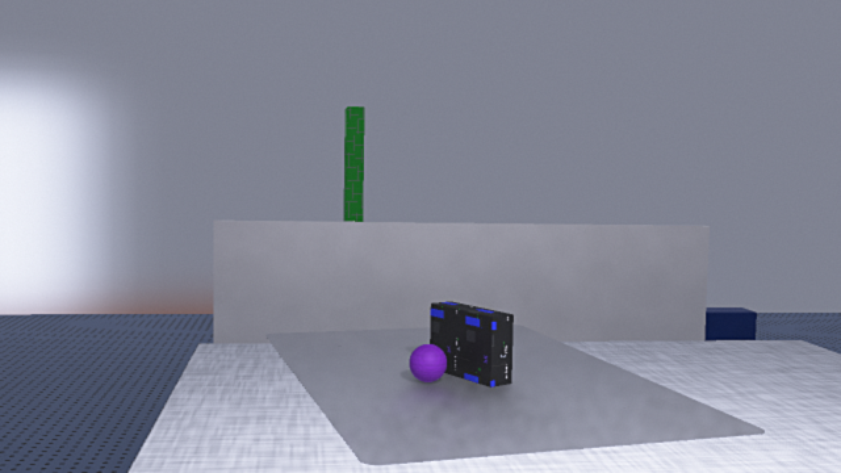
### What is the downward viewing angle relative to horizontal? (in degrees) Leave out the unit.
5

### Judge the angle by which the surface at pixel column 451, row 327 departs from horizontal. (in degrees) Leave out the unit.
90

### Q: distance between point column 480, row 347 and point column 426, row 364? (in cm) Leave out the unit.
6.0

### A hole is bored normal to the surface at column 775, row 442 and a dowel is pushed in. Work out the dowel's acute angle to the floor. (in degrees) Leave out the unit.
90

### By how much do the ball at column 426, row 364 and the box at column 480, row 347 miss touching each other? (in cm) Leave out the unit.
2.0

